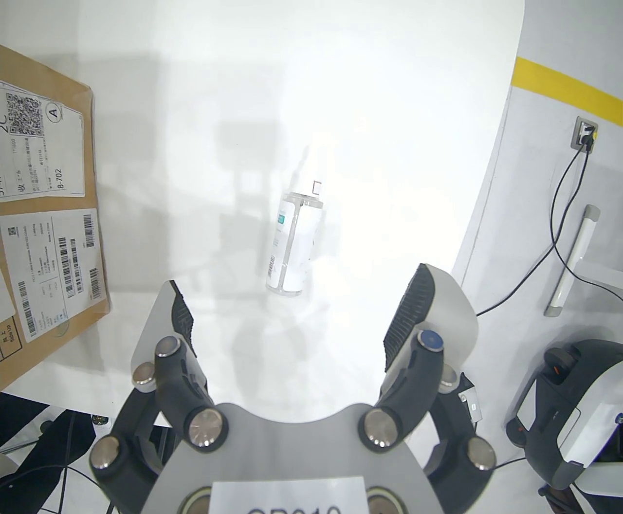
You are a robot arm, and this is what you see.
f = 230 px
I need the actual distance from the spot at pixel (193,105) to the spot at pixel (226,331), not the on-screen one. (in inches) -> 9.6 in
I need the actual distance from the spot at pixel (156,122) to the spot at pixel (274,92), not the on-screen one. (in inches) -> 4.6 in
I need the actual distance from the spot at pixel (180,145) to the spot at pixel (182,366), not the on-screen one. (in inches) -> 8.8 in
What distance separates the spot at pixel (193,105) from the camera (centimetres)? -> 21.8 cm
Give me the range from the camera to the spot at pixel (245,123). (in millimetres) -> 224 mm
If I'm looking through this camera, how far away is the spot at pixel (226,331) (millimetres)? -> 284 mm
